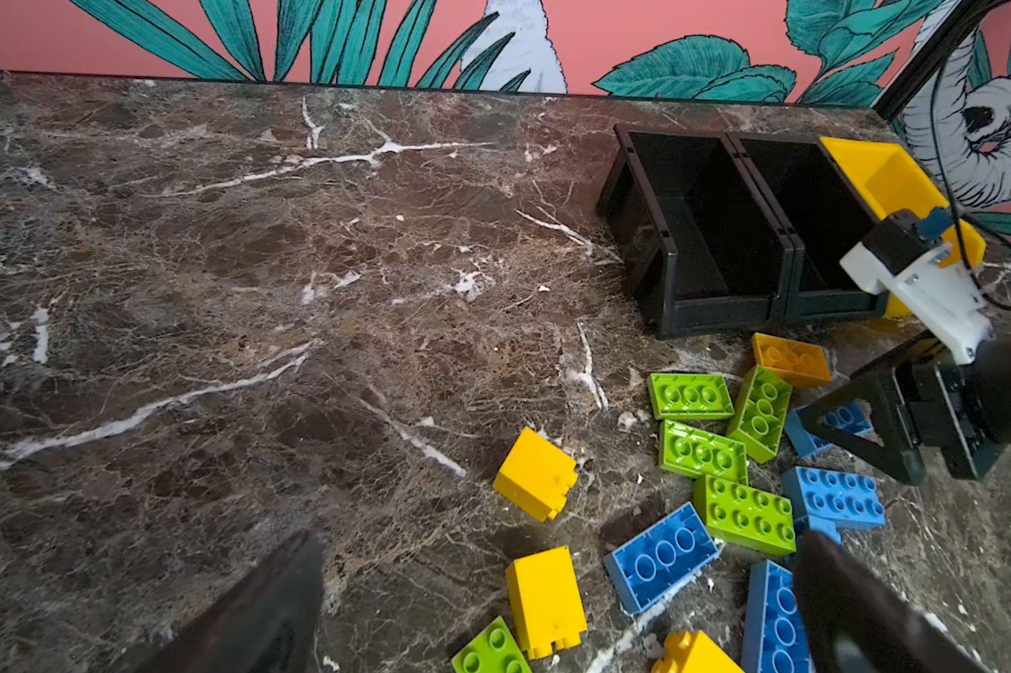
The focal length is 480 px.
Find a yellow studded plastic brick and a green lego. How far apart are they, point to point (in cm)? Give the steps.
Yellow studded plastic brick: at (535, 477), depth ≈ 29.0 cm
Green lego: at (746, 516), depth ≈ 32.0 cm
Gap in the image plane ≈ 14.3 cm
Depth gap = 32.0 − 29.0 = 3.0 cm
Distance = √(gap in the image plane² + depth gap²) = √(14.3² + 3.0²) = 14.6 cm
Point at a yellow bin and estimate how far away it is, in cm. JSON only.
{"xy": [889, 179], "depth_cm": 55.4}
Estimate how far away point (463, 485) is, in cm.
30.8
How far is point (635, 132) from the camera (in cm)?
43.5
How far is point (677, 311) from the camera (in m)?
0.382
